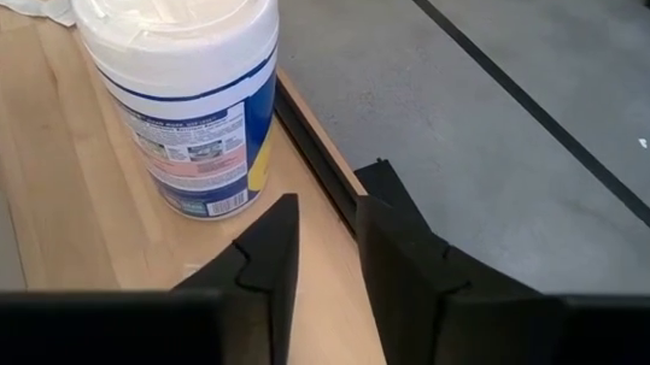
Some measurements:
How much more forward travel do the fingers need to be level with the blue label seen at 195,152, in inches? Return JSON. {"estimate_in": 5.1}
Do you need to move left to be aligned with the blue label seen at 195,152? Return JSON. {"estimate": true}
